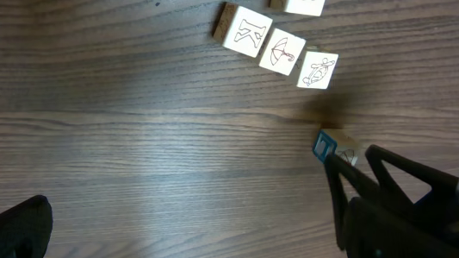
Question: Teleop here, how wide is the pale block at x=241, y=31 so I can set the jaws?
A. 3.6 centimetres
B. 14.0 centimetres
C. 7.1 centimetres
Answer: A

